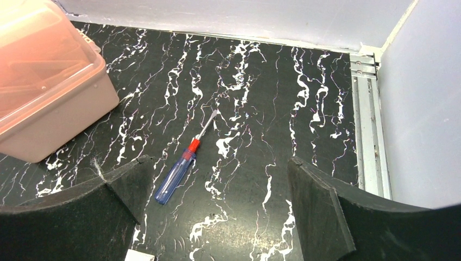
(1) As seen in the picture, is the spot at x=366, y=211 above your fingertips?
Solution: No.
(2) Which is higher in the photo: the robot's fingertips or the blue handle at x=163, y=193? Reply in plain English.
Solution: The robot's fingertips are higher in the photo.
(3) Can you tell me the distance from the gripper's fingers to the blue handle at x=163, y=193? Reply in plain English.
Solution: That's about 25.2 cm.
